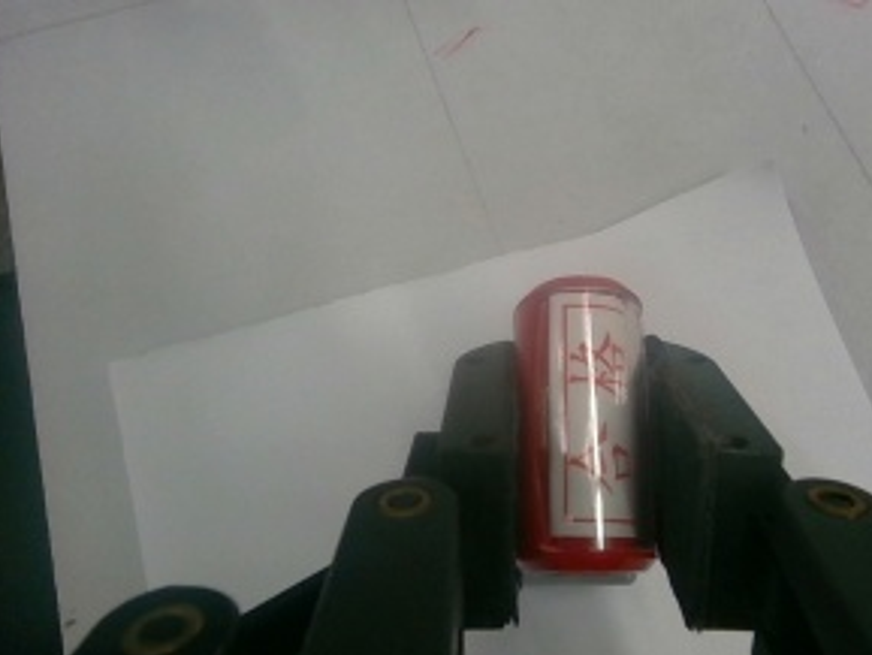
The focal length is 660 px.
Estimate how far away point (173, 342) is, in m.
0.145
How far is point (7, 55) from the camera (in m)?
0.168
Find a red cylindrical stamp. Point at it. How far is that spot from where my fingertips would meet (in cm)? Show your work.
Where the fingertips would meet: at (572, 399), depth ≈ 11.2 cm
Red cylindrical stamp: at (577, 318), depth ≈ 9.5 cm
Ahead = object depth − fingertip depth = 9.5 − 11.2 = -1.7 cm
Right of the fingertips ≈ -0.1 cm
Down from the fingertips ≈ -1.3 cm
Straight-line distance = √(ahead² + right² + down²) = √((-1.7)² + (-0.1)² + (-1.3)²) = 2.1 cm
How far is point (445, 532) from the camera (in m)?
0.066
